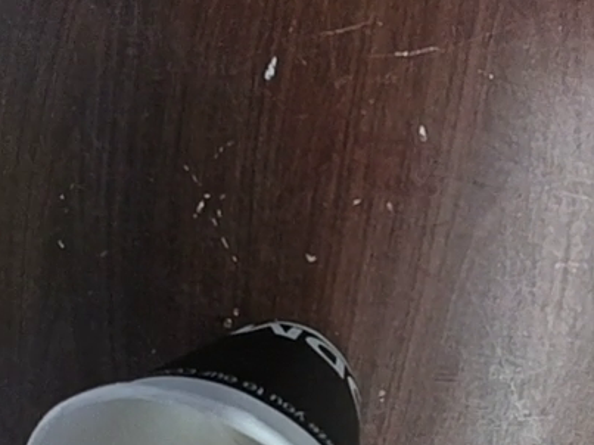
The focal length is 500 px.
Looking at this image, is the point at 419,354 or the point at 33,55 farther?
the point at 33,55

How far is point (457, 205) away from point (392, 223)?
2.6cm

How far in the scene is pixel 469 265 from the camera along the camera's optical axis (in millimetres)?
179

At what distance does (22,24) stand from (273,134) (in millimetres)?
152

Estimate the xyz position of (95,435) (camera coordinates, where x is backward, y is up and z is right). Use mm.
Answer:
(-110, -52, -52)

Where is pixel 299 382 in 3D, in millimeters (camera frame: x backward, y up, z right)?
(-125, -42, 0)

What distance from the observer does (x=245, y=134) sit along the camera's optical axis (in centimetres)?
19.5

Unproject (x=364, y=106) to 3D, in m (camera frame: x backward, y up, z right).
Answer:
(-0.185, 0.044, 0.025)

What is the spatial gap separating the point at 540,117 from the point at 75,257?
0.680ft

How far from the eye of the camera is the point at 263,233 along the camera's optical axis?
195mm

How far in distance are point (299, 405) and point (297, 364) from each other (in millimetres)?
31

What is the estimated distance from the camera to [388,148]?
184 millimetres

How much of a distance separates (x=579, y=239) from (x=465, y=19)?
0.316 ft

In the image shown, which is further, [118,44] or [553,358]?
[118,44]

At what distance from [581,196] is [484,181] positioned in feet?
0.130

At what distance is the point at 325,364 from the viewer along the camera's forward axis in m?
0.160

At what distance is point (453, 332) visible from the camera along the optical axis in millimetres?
181

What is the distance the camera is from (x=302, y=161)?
0.191 m

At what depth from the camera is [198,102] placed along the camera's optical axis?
0.199 m

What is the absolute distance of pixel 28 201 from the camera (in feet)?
0.723

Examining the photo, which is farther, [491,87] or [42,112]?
[42,112]
